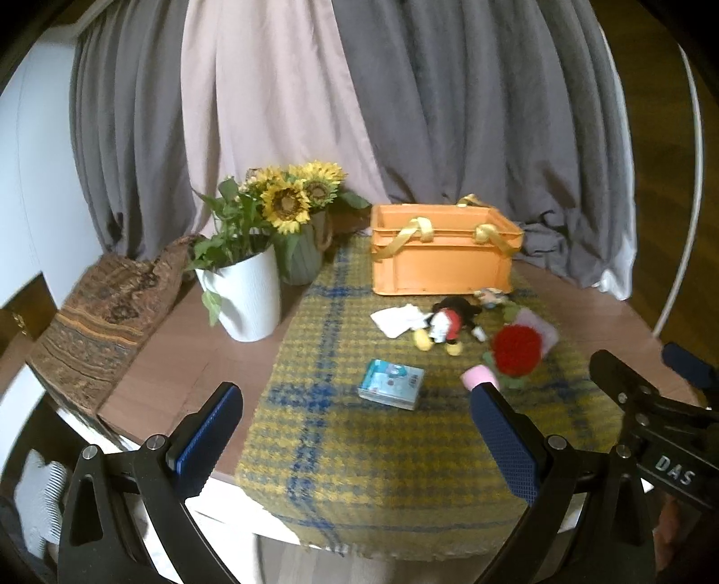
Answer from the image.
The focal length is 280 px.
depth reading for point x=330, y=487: 24 cm
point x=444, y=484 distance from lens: 23 cm
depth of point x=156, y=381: 39 cm
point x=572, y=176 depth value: 45 cm
